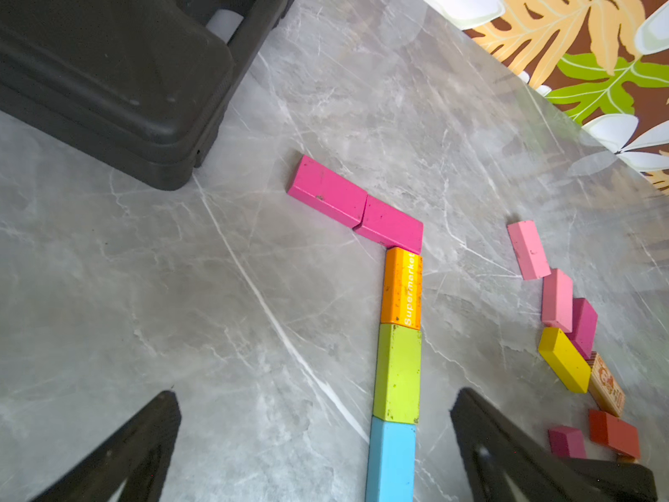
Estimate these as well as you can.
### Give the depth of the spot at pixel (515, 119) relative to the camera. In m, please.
0.407 meters

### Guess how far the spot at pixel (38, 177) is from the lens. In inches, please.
5.6 inches

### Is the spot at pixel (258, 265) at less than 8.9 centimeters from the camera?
No

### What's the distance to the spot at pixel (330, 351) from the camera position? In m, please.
0.202 meters

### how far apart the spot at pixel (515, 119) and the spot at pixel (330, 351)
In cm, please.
40.3 centimeters

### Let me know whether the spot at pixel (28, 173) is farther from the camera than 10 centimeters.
Yes

